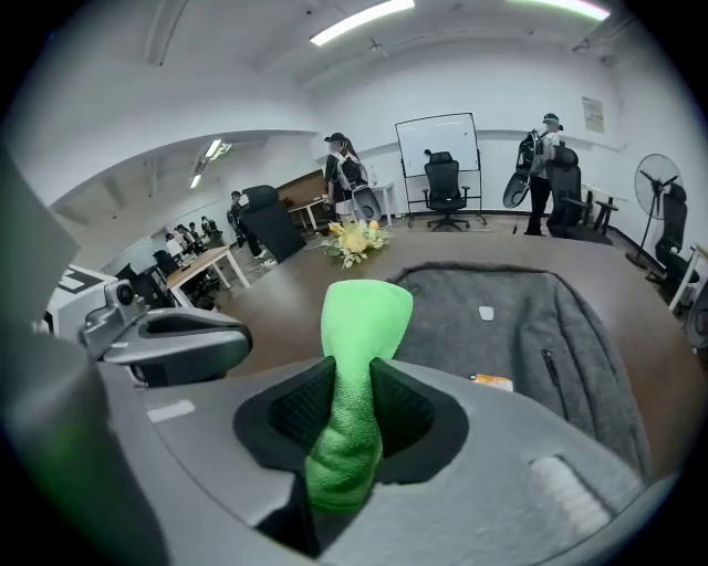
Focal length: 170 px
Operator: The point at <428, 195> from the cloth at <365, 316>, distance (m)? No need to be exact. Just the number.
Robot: 2.8
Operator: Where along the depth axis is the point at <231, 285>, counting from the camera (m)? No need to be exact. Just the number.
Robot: 2.6
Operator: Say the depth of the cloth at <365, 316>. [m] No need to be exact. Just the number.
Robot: 0.1
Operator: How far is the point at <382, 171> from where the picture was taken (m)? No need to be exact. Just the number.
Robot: 2.9
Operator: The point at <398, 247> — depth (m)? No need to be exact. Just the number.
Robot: 0.5
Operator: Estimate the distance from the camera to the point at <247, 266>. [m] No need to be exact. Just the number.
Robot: 3.2
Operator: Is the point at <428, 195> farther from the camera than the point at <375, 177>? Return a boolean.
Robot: false
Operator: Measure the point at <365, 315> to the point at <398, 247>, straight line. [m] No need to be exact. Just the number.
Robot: 0.4
